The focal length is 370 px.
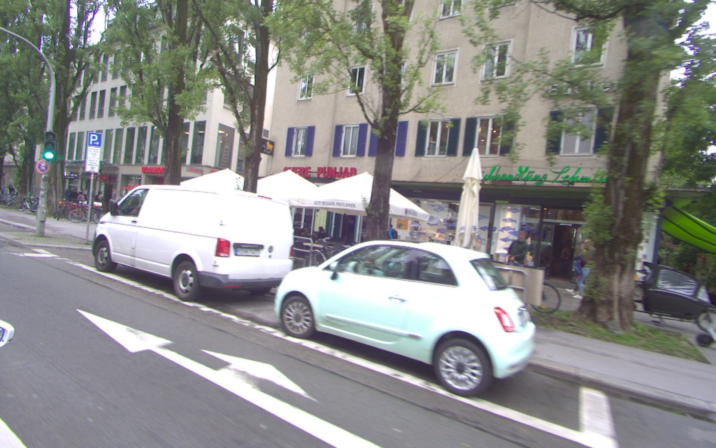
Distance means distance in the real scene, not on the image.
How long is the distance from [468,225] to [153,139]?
2795 cm

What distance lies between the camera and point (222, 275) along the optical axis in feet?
19.4

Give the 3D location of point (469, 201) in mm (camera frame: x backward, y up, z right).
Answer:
(-11438, 963, 3407)

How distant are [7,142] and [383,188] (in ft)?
93.1

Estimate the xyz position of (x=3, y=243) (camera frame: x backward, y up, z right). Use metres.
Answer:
(-10.03, -0.24, -9.72)

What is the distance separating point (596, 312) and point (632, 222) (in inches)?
74.0

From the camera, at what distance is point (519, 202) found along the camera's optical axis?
46.9 feet

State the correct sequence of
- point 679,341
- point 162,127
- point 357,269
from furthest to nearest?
point 162,127
point 679,341
point 357,269

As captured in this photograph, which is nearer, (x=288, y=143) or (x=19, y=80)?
(x=288, y=143)

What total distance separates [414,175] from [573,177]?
261 inches

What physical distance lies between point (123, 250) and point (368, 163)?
42.3 ft

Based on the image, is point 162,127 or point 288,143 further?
point 288,143

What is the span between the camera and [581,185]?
13.5 meters

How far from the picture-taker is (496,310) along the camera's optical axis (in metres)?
3.83

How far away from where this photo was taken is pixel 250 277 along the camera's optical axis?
249 inches

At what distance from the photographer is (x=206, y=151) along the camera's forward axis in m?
25.5

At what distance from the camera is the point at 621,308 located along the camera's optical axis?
747 cm

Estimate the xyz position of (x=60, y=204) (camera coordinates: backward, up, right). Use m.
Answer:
(-22.16, 1.73, -18.00)

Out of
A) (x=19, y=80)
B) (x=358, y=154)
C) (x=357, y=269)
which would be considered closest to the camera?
(x=357, y=269)

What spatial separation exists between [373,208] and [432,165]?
7216 millimetres

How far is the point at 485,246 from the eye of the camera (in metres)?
15.3

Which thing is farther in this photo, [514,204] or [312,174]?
[312,174]

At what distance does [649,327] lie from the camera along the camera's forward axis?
7809 millimetres
